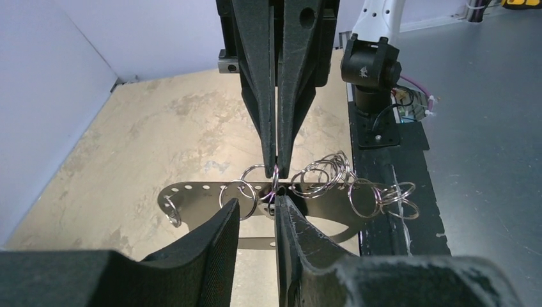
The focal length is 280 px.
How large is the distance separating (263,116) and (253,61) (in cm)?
2.8

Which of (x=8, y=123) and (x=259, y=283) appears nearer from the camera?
(x=259, y=283)

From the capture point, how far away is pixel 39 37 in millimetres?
691

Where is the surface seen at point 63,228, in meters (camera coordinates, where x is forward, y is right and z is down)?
(0.549, -0.429, 0.147)

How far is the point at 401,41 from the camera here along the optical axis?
2.121ft

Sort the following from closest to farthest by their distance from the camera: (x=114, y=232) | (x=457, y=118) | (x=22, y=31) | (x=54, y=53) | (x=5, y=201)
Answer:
1. (x=457, y=118)
2. (x=114, y=232)
3. (x=5, y=201)
4. (x=22, y=31)
5. (x=54, y=53)

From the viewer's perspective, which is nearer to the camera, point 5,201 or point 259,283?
point 259,283

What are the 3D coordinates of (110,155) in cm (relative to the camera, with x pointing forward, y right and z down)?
(65.9, -39.8, -0.1)

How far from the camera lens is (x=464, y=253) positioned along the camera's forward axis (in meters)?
0.346

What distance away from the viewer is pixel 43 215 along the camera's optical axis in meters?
0.589

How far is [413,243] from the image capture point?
0.369 metres

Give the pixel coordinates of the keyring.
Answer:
(238,199)

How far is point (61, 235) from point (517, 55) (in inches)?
37.91

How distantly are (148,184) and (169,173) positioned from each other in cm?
4.7

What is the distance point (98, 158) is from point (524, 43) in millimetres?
964

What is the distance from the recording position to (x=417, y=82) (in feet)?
1.794

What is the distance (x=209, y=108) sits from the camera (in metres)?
0.675

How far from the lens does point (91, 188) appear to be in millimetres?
606
